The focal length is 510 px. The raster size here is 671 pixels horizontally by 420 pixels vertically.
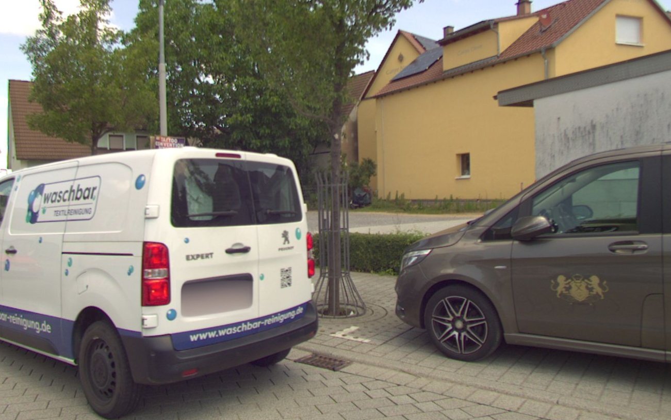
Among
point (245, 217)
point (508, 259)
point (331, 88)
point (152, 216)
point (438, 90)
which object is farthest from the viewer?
point (438, 90)

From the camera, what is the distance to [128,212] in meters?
3.32

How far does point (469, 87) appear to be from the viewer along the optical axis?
26104mm

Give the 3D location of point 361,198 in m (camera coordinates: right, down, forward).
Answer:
(0.19, -0.09, 3.98)

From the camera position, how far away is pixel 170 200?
3.10m

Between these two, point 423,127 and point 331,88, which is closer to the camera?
point 331,88

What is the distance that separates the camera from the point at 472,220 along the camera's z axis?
212 inches

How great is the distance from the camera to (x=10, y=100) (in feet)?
111

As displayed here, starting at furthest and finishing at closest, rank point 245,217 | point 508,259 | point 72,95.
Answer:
point 72,95
point 508,259
point 245,217

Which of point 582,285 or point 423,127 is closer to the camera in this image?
point 582,285

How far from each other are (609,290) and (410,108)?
26.0 m

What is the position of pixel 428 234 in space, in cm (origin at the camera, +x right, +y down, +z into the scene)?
(96, 25, 563)

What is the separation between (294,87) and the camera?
6.58 metres

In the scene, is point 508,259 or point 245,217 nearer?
point 245,217

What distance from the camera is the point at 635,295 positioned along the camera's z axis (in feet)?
13.8

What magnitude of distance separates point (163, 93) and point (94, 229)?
6067 mm

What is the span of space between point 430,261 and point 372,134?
34.9 m

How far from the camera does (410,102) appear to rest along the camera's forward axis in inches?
1162

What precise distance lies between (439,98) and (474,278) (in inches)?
947

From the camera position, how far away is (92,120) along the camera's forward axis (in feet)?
35.2

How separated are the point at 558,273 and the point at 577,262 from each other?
0.16 m

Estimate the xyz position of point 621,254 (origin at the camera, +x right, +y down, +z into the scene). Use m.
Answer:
(2.12, 0.32, 4.19)

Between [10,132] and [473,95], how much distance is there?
32069 millimetres
